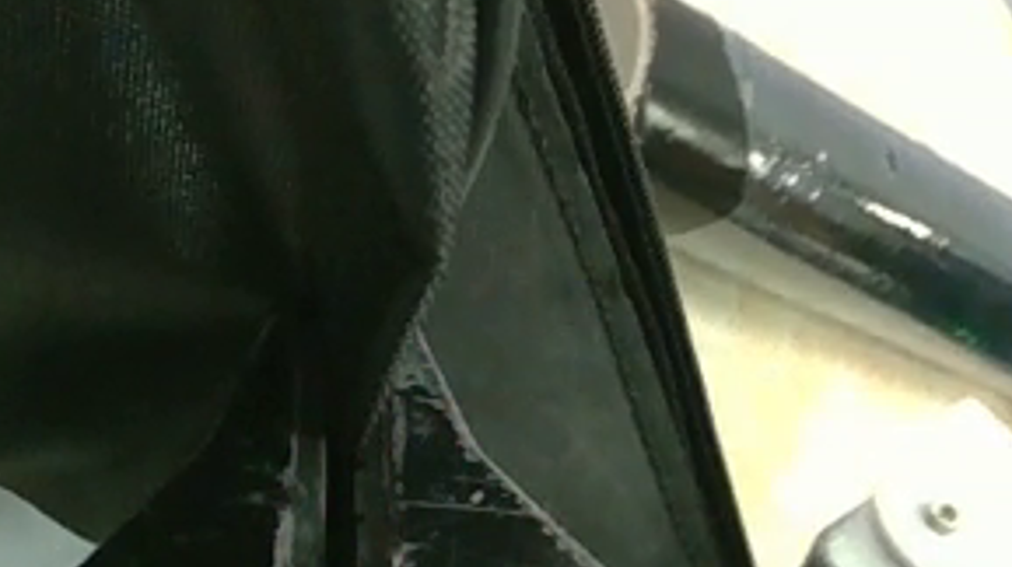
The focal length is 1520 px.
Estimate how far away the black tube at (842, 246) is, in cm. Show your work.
Actual span ≈ 6.1 cm
Edges: (807, 307), (905, 141)
Span in pixels = √((905 − 807)² + (307 − 141)²) = 193 px
Distance from the camera = focal length × actual span ÷ span in pixels = 1520 × 6.1 ÷ 193 = 48.0 cm
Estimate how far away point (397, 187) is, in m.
0.109
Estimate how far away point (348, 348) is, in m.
0.122
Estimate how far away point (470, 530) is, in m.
0.093
